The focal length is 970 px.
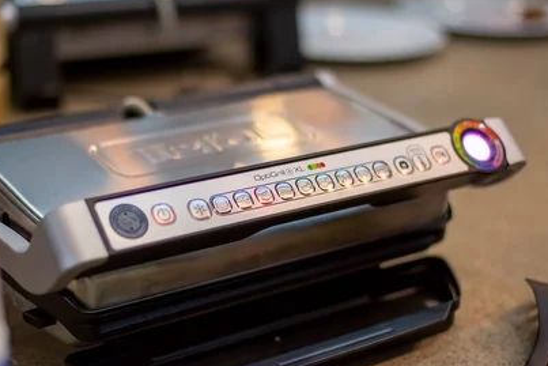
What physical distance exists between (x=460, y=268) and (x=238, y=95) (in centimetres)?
26

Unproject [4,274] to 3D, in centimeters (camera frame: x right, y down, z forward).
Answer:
(-18, 6, 65)

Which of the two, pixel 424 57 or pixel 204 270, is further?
pixel 424 57

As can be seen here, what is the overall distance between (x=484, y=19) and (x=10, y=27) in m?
0.84

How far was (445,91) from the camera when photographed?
1340 millimetres

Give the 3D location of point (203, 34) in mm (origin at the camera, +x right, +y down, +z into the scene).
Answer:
(-96, -202, 1319)

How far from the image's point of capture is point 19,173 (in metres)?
0.68

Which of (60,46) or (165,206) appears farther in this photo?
(60,46)

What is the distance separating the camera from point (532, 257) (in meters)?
0.90

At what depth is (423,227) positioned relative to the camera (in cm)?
76

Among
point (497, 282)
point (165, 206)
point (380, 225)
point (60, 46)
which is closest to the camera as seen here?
point (165, 206)

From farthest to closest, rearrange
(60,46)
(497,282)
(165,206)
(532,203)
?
(60,46) → (532,203) → (497,282) → (165,206)

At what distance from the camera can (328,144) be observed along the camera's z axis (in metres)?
0.75

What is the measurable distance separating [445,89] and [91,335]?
847mm

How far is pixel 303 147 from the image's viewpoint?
2.43 feet

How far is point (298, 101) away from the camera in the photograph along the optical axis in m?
0.84

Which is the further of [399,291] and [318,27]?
[318,27]

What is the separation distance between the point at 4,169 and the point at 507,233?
497mm

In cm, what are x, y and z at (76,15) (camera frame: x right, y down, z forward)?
(-24, -21, 120)

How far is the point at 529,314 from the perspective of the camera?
0.80m

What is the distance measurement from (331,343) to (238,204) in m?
0.15

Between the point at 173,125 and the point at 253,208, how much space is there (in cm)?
19

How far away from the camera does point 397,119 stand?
2.64 feet
